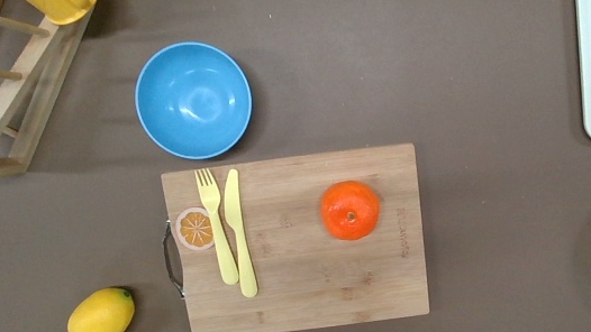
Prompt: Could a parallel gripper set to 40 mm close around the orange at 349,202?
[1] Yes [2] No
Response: [2]

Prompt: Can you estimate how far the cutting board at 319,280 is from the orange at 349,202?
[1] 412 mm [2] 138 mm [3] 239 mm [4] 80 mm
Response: [2]

